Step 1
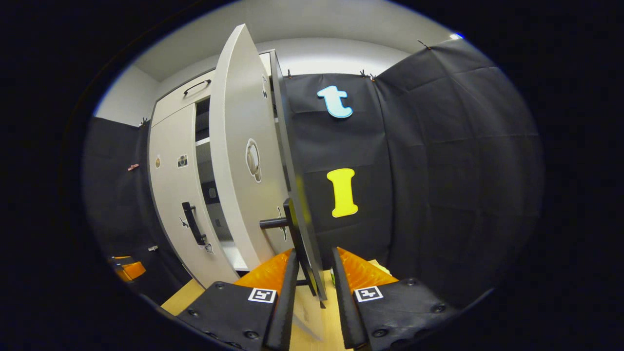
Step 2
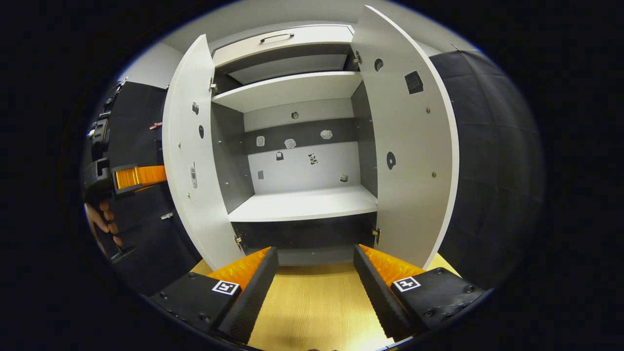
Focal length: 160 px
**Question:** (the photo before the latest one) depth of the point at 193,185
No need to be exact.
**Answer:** 24 cm

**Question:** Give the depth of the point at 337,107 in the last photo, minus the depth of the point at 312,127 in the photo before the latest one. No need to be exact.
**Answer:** -20 cm

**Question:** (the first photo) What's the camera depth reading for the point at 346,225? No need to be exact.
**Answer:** 86 cm

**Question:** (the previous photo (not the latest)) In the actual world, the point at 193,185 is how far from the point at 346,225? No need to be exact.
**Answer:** 81 cm

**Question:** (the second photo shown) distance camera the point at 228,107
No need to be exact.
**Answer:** 49 cm

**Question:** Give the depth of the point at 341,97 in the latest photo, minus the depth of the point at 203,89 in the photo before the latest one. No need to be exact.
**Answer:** 37 cm

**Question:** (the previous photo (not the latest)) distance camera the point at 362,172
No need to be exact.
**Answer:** 86 cm

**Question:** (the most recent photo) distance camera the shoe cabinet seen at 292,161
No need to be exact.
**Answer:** 66 cm

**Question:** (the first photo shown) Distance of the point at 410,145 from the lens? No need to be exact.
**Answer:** 80 cm

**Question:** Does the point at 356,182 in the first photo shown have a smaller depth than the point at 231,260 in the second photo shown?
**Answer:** No

